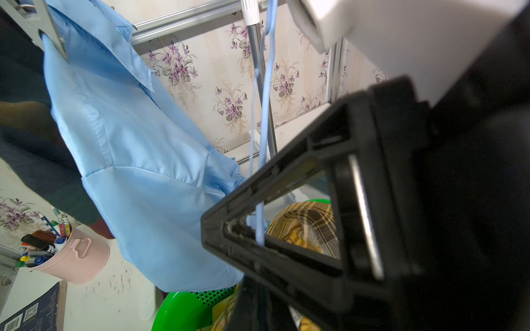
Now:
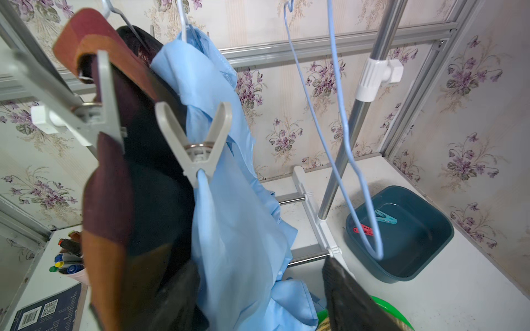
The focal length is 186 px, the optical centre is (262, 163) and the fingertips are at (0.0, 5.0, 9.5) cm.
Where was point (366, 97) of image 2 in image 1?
[250, 19]
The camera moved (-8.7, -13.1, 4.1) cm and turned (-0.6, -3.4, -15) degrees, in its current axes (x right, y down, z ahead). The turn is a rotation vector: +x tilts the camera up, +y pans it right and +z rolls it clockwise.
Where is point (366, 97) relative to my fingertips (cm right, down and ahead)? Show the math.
Same point in image 1: (250, 19)
Lens distortion: small, but non-square pixels can throw off triangulation
Depth by eye ~ 26.1 cm
Right of the camera ~ 14.6 cm
Down from the camera ~ -8.7 cm
Offset = (right, down, depth) - fingertips = (14.6, -8.7, 26.1) - (0.0, 5.0, 9.5) = (14.6, -13.7, 16.6) cm
Would the fingertips close on that exact spot? no
